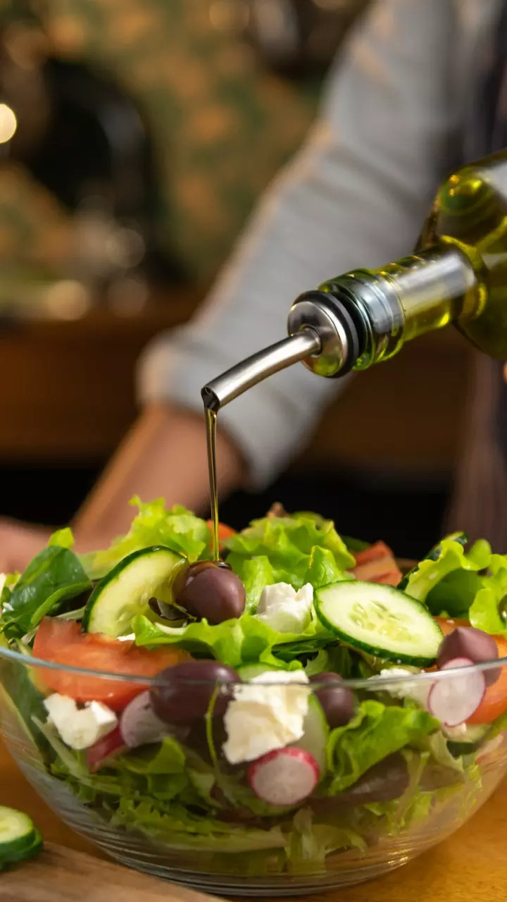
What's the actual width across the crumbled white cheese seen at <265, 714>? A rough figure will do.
roughly 1 inch
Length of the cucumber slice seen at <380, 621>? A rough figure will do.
It comes to about 2 inches.
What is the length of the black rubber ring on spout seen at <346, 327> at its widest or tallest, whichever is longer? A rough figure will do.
About 1 inch.
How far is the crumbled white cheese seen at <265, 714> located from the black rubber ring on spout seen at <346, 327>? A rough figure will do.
6 inches
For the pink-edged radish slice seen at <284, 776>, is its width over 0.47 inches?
Yes
